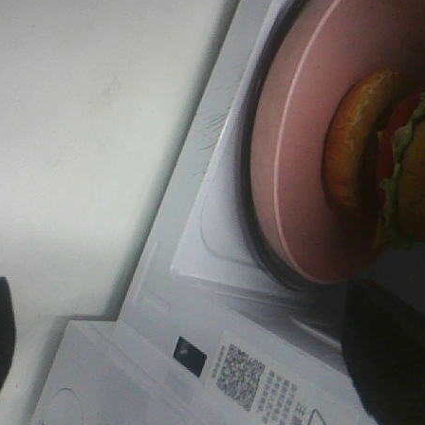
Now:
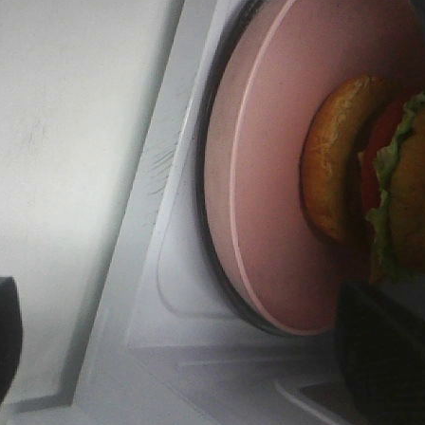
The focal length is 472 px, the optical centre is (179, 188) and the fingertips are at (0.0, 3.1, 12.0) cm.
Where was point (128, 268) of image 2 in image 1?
[178, 209]
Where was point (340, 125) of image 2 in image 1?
[364, 108]
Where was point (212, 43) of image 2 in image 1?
[268, 25]
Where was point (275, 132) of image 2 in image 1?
[309, 108]
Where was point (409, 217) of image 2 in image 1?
[415, 187]
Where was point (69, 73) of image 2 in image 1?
[144, 41]
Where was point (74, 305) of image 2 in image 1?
[122, 242]
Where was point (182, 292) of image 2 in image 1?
[219, 237]
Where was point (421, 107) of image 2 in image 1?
out of view
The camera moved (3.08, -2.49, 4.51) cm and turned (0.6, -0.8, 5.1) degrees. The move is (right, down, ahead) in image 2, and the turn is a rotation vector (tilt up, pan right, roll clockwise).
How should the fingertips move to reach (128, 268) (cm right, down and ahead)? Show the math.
Same point in image 1: (178, 209)
Lens distortion: small
Corrected for the turn = (178, 209) rotated by (-0.6, 0.8, -5.1) degrees = (187, 214)
Disparity in x = 187 − 128 = 59 px
Pixels from centre = 187 − 179 = 8 px
Depth = (focal length × move right − pixels from centre × move ahead) / disparity = (472 × 3.08 − 8 × 4.51) / 59 = (1453.76 − 36.08) / 59 = 1417.68 / 59 = 24.0 cm
Right of the camera = (x − centre x) × depth / focal length = (128 − 179) × 24.0 / 472 = -2.6 cm
Down from the camera = (y − centre y) × depth / focal length = (268 − 188) × 24.0 / 472 = 4.1 cm
From the fingertips = (right, down, depth) − fingertips = (-2.6, 4.1, 24.0) − (0.0, 3.1, 12.0) = (-2.6, 1.0, 12.0) cm
Between the fingers? no
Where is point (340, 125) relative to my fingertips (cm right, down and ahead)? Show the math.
Same point in image 1: (364, 108)
Lens distortion: small
Corrected for the turn = (364, 108) rotated by (-0.6, 0.8, -5.1) degrees = (364, 96)
Disparity in y = 96 − 125 = -29 px
Pixels from centre = 96 − 188 = -92 px
Depth = (focal length × move down − pixels from centre × move ahead) / disparity = (472 × (-2.49) − (-92) × 4.51) / (-29) = (-1175.28 − (-414.92)) / (-29) = -760.36 / (-29) = 26.2 cm
Right of the camera = (x − centre x) × depth / focal length = (340 − 179) × 26.2 / 472 = 8.9 cm
Down from the camera = (y − centre y) × depth / focal length = (125 − 188) × 26.2 / 472 = -3.5 cm
From the fingertips = (right, down, depth) − fingertips = (8.9, -3.5, 26.2) − (0.0, 3.1, 12.0) = (8.9, -6.6, 14.2) cm
Between the fingers? no
